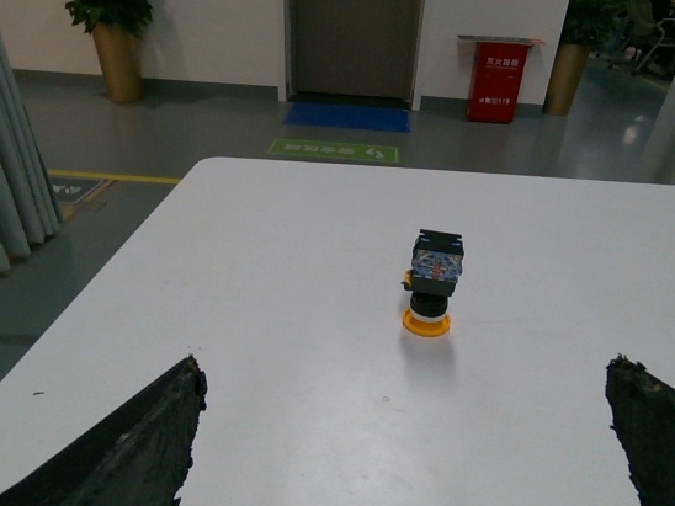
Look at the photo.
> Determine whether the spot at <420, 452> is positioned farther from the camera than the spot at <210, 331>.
no
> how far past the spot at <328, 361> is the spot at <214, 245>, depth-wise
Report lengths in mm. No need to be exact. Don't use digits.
one hundred sixty millimetres
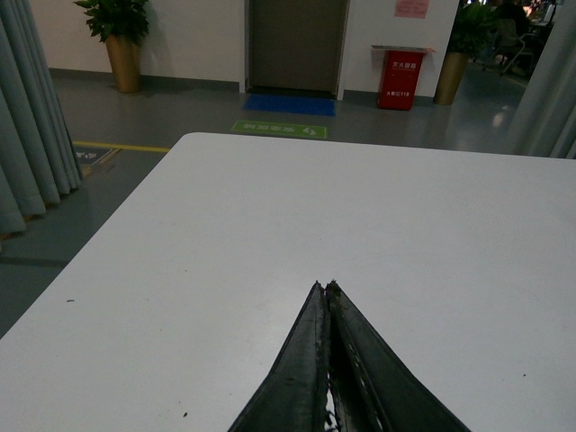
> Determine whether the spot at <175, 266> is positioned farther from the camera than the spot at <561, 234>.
no
